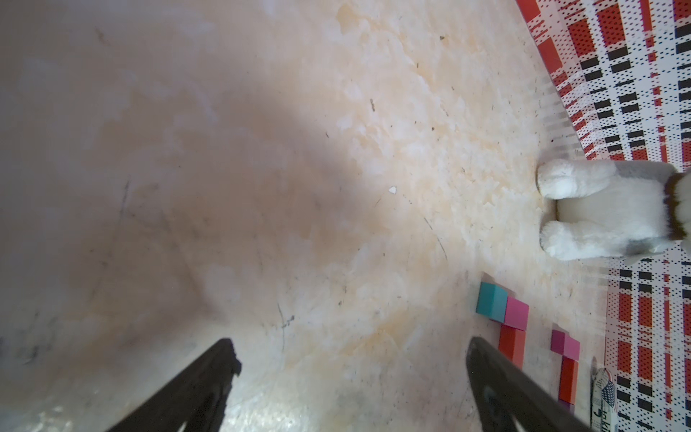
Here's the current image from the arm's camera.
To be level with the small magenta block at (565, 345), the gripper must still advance 0.177 m.
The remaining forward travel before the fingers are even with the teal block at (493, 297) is 0.114 m.
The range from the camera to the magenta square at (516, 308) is 0.264 m.
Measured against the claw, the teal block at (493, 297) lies right.
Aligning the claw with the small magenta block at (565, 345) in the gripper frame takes 0.325 m right and 0.240 m down.
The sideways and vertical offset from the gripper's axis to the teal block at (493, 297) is 0.142 m right and 0.087 m down.
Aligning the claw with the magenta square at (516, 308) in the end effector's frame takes 0.184 m right and 0.117 m down.
